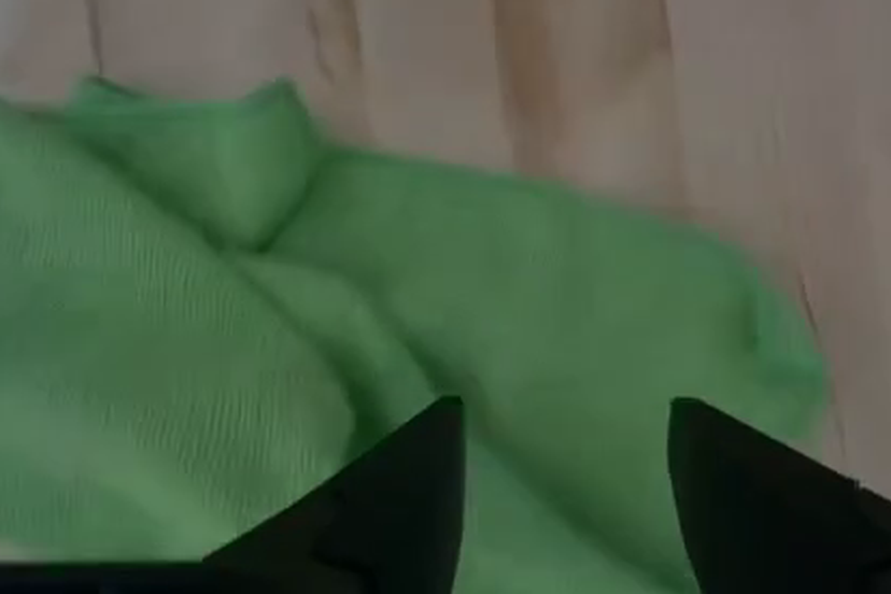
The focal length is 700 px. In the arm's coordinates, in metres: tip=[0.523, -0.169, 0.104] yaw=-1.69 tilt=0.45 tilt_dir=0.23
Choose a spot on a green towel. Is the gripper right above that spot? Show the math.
Green towel: at (255, 330)
Spot straight below the gripper: (608, 406)
Offset right in the image: about -0.090 m
Offset up in the image: about 0.021 m
Image right, in the arm's axes = (cos(yaw), sin(yaw)) = (cos(-1.69), sin(-1.69)) = (-0.119, -0.993)
Image up, in the arm's axes = (-sin(yaw), cos(yaw)) = (0.993, -0.119)
Move = offset right * image right + offset up * image up = -0.090 * (-0.119, -0.993) + 0.021 * (0.993, -0.119) = (0.032, 0.087) m
Goal = tip + move = (0.523, -0.169) + (0.032, 0.087) = (0.555, -0.082) m
Length of the move = sqrt(0.032^2 + 0.087^2) = 0.093 m
Lined up (within 0.02 m)? 0.093 >= 0.02, so no
